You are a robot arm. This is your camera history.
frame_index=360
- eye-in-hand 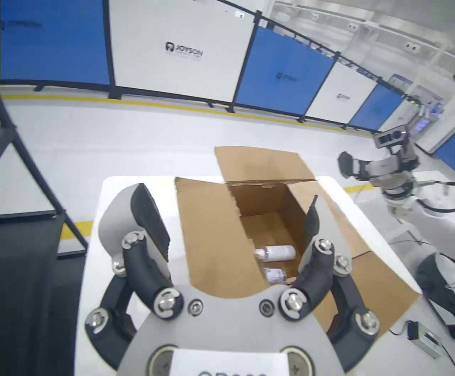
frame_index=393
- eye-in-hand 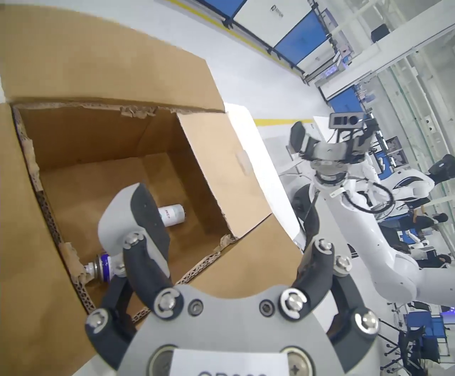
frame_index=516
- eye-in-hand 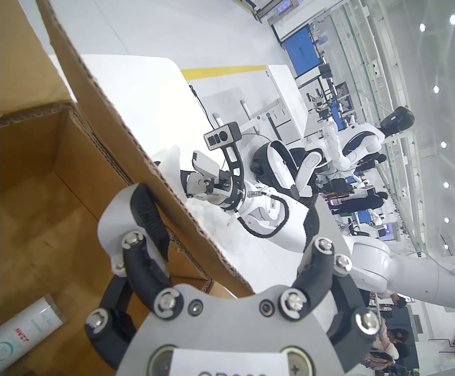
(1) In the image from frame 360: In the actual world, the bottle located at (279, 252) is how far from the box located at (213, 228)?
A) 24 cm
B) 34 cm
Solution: A
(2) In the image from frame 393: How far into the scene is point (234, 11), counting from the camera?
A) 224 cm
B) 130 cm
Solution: A
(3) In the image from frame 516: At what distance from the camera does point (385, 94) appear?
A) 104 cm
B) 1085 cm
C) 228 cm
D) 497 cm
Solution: D
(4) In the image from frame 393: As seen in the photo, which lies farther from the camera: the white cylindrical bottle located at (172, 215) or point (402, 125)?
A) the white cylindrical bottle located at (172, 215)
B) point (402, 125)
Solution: B
